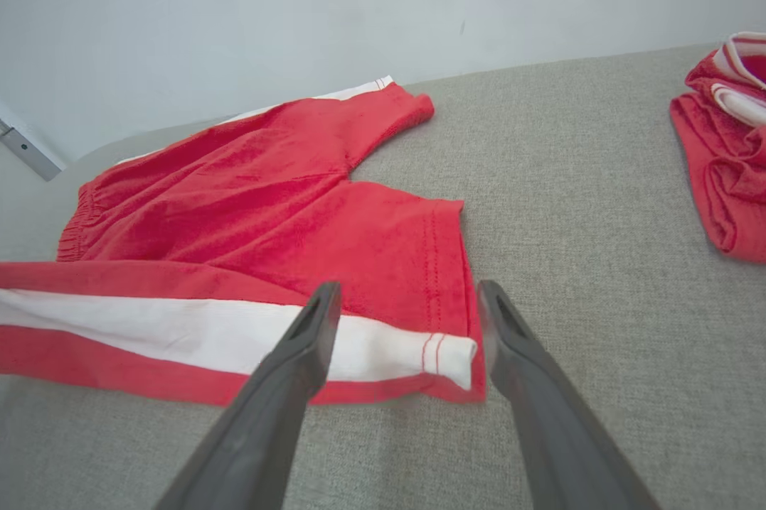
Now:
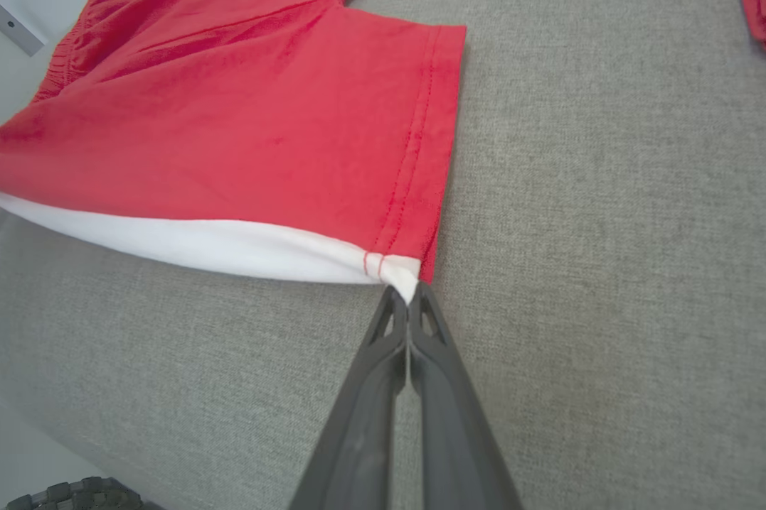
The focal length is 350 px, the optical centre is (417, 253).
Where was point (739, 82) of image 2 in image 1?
[702, 287]
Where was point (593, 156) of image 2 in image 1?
[575, 370]
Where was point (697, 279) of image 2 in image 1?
out of view
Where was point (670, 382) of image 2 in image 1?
out of view
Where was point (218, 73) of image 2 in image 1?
[220, 257]
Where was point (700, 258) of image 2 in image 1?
[689, 491]
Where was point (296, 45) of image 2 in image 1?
[294, 233]
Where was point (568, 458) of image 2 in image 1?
out of view
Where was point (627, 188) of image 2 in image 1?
[611, 408]
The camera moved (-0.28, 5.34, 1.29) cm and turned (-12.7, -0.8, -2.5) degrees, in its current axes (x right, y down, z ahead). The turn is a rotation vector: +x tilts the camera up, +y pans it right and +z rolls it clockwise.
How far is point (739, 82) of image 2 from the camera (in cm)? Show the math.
Match in image 1: (702, 287)
Lens distortion: too large to triangulate
Depth ≈ 12.6 cm
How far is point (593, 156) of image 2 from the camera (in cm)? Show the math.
Match in image 1: (575, 370)
Lens distortion: small
Corrected for the turn = (575, 370) rotated by (12.7, 0.8, 2.5) degrees = (570, 295)
Parallax in y = 295 − 156 = 139 px
Pixels from centre = 295 − 253 = 42 px
Depth = (focal length × move down − pixels from centre × move ahead) ÷ parallax = (350 × 5.34 − 42 × 1.29) ÷ 139 = (1869 − 54.18) ÷ 139 = 1814.82 ÷ 139 = 13.1 cm
